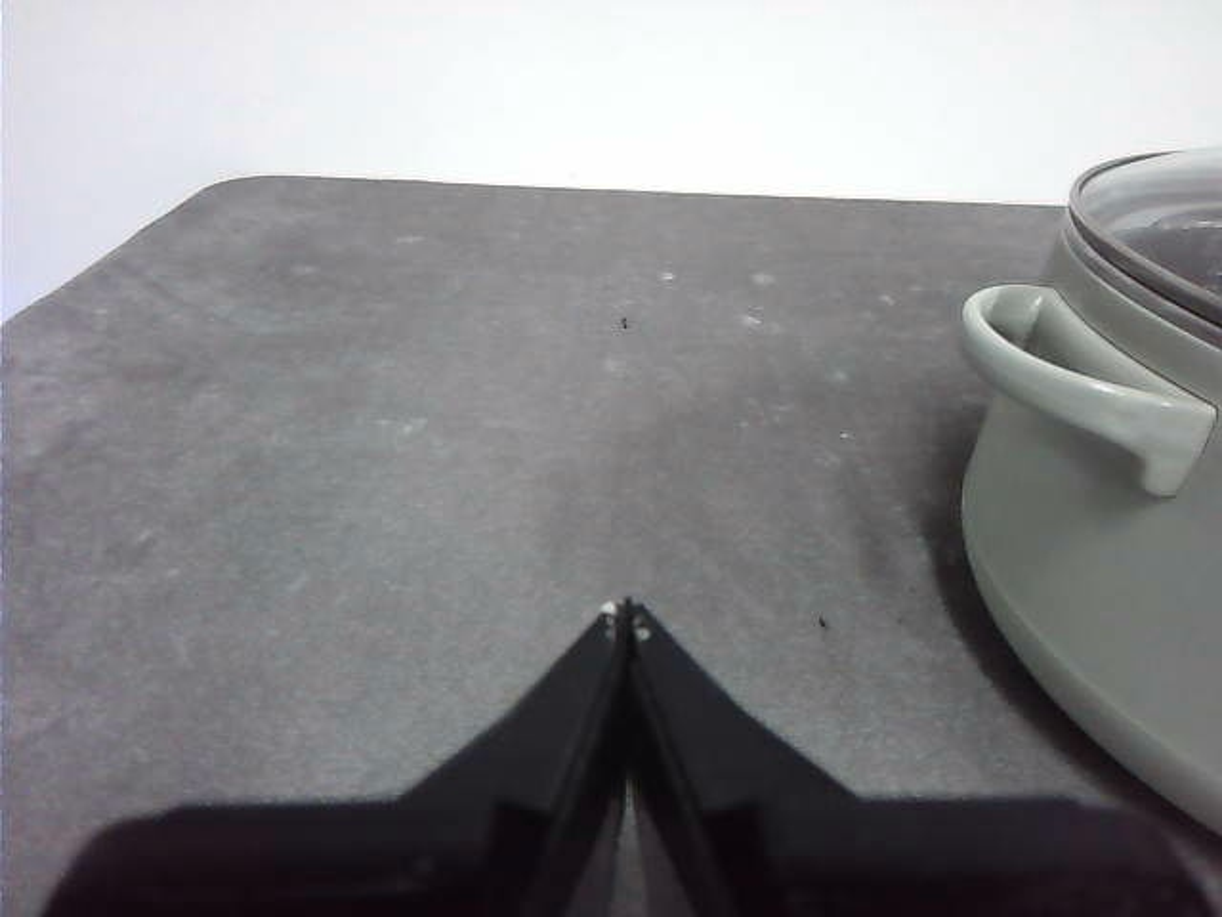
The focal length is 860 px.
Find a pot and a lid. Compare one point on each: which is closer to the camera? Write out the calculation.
Pot: at (1093, 488), depth ~ 22.5 cm
Lid: at (1148, 211), depth ~ 29.7 cm
Comparison: 22.5 < 29.7
Answer: pot
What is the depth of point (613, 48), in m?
0.670
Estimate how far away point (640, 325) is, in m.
0.511
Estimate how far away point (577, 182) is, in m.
0.726
